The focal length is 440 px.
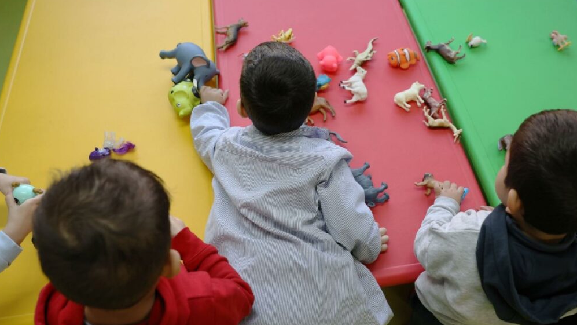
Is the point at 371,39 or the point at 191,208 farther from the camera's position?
the point at 371,39

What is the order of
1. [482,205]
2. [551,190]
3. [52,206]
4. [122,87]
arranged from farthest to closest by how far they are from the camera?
1. [122,87]
2. [482,205]
3. [551,190]
4. [52,206]

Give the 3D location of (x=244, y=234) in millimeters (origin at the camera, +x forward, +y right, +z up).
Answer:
(936, -92, -152)

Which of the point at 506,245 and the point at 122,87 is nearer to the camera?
the point at 506,245

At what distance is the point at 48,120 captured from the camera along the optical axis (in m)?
1.26

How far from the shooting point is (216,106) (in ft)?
3.96

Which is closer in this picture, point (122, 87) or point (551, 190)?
point (551, 190)

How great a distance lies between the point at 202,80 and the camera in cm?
128

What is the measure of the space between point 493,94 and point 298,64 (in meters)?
0.74

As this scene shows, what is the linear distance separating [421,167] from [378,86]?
0.30 m

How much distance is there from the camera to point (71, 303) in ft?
2.23

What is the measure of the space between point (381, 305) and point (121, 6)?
1287mm

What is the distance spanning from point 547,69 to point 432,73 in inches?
14.5

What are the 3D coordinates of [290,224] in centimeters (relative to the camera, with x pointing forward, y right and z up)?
(91, 0, -13)

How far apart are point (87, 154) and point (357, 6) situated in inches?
39.0

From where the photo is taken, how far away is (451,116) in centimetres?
129

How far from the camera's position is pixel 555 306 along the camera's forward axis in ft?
2.55

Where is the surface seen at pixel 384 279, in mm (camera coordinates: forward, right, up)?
(1026, 225, -273)

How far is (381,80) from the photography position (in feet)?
4.43

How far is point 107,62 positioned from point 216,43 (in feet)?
1.11

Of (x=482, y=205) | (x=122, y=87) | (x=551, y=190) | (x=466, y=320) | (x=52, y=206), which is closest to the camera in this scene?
(x=52, y=206)

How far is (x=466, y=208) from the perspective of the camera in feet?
3.64

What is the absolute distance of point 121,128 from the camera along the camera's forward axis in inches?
49.2
